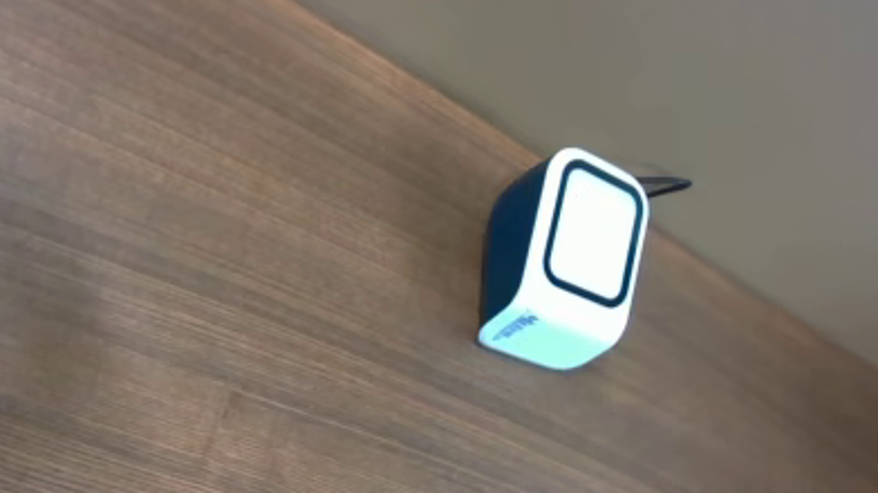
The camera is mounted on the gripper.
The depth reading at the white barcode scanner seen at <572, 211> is 46 cm.
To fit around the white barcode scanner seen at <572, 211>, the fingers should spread 10 cm.
